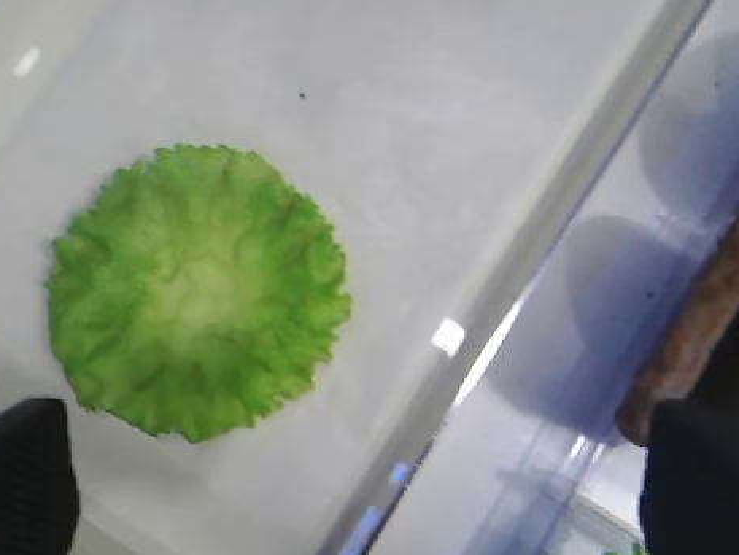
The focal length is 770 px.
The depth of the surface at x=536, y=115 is 334 mm.
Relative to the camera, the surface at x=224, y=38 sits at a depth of 339 mm.
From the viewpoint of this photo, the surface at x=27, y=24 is 333 mm away.
